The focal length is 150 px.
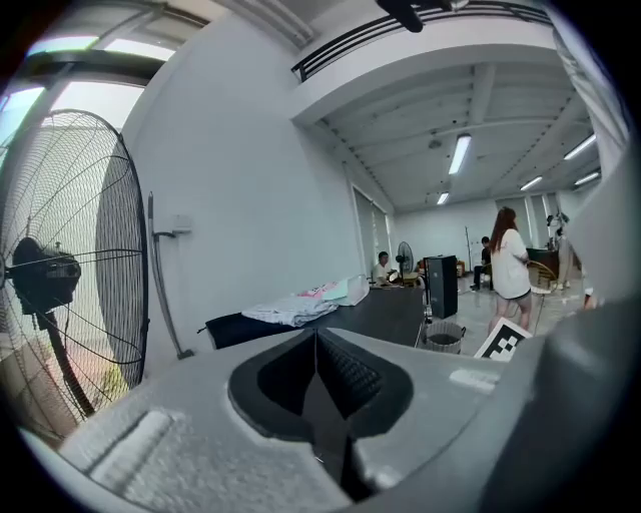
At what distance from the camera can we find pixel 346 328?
0.324m

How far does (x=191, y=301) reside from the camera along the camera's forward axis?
0.507 meters

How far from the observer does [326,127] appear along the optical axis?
4.858 ft

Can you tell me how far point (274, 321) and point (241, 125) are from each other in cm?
115.6

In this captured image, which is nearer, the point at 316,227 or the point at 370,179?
the point at 316,227

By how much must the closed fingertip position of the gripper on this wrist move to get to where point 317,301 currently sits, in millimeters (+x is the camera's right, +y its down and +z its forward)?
(-11, 101, 370)

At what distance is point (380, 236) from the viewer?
3.712 m

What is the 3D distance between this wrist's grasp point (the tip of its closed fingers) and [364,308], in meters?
0.360

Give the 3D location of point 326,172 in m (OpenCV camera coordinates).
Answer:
(0.078, -0.898, 1.553)

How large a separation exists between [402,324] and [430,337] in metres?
1.410

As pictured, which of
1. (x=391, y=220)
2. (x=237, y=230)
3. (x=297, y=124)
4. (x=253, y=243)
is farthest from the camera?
(x=391, y=220)

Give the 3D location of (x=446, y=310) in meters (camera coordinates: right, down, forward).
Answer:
(2.105, 0.933, 1.980)

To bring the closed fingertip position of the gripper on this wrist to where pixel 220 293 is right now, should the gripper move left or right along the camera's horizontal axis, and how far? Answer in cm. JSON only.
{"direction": "left", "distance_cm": 46.2}

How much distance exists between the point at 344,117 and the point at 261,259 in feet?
5.958

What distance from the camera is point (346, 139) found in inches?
69.56

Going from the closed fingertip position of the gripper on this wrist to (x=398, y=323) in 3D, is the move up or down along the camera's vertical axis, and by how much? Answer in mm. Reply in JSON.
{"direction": "down", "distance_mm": 103}

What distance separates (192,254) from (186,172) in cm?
38.8

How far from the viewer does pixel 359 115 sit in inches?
53.42

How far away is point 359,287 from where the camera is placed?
513 mm

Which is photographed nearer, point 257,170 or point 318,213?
point 257,170

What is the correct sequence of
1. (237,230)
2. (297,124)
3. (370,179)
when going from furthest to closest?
(370,179) > (297,124) > (237,230)

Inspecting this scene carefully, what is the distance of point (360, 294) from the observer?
506mm

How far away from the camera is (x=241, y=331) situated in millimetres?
313

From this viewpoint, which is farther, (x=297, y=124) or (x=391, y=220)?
(x=391, y=220)

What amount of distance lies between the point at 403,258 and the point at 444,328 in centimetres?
210.7

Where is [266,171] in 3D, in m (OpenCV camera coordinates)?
(-0.347, -0.548, 0.908)

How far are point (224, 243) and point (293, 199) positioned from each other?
0.623 m
